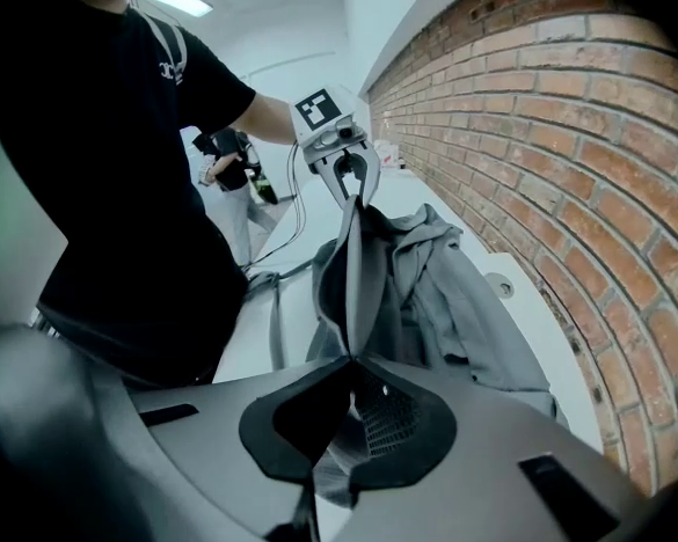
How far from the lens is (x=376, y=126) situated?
5.691ft

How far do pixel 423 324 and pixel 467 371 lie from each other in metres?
0.09

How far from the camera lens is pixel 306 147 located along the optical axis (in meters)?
0.24

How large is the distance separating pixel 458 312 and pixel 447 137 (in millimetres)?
684

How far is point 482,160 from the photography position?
1.194ft

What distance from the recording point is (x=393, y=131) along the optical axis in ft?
2.19

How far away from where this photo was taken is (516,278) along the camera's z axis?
25.3 centimetres

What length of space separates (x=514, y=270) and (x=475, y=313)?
193 millimetres

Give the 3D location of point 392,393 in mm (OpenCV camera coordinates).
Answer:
(24, 56, 68)

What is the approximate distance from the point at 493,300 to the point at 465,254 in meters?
0.15

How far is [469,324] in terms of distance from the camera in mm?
198

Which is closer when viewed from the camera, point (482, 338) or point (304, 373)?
point (304, 373)

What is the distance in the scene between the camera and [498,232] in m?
0.36

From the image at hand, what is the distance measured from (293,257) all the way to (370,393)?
15.43 inches

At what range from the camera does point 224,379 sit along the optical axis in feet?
0.74

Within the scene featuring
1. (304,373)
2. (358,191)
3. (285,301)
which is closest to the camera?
(304,373)

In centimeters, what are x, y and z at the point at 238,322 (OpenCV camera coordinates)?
(-19.3, 9.7, 30.4)

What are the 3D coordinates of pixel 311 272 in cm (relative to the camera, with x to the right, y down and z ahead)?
(-5.9, 0.4, 36.9)

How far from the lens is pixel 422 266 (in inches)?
11.59

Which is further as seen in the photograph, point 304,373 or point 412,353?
point 412,353

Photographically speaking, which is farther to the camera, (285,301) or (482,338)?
(285,301)

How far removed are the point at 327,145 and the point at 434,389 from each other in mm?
302

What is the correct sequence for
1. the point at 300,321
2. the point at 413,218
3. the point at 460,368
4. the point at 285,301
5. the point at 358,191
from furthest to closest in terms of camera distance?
the point at 358,191, the point at 413,218, the point at 285,301, the point at 300,321, the point at 460,368
